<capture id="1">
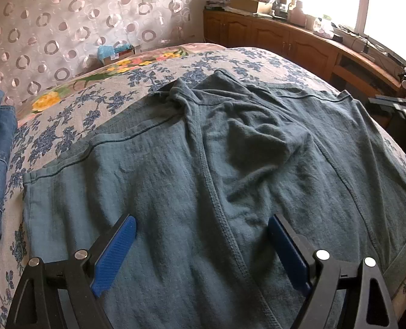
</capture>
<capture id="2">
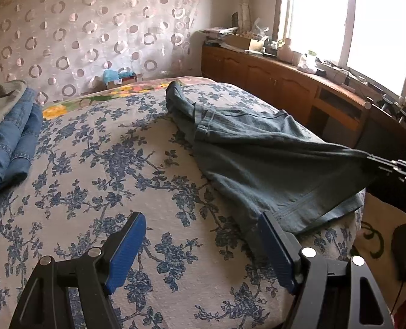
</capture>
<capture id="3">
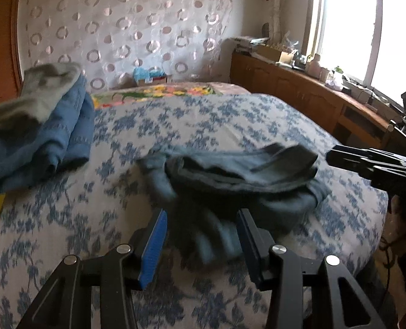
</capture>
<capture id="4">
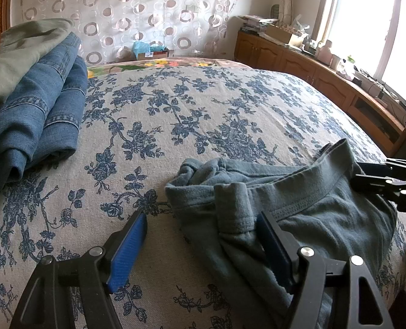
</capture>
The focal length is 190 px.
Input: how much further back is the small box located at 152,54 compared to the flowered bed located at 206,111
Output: Looks like 117.7 centimeters.
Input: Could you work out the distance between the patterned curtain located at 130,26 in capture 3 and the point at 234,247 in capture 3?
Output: Around 198.0 centimeters, point to point.
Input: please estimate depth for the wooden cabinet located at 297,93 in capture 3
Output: Somewhere near 137.2 centimeters.
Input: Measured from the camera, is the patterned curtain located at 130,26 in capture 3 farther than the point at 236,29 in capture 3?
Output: Nope
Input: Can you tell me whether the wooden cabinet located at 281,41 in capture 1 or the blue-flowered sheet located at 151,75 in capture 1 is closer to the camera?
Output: The nearer one is the blue-flowered sheet.
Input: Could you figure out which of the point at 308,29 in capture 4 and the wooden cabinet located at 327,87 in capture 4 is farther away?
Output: That's the point at 308,29 in capture 4.
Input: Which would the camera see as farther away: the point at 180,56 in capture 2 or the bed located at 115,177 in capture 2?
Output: I'd go with the point at 180,56 in capture 2.
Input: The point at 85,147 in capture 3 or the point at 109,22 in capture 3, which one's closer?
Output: That would be the point at 85,147 in capture 3.
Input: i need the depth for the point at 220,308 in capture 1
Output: Maybe 8.2 centimeters.
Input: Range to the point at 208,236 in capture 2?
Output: It's 16.4 centimeters away.
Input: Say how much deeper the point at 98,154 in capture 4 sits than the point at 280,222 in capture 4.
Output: Close to 3.4 centimeters.
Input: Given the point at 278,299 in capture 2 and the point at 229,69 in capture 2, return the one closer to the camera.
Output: Should be the point at 278,299 in capture 2.
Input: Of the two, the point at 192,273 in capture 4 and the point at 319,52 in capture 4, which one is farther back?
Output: The point at 319,52 in capture 4 is further.
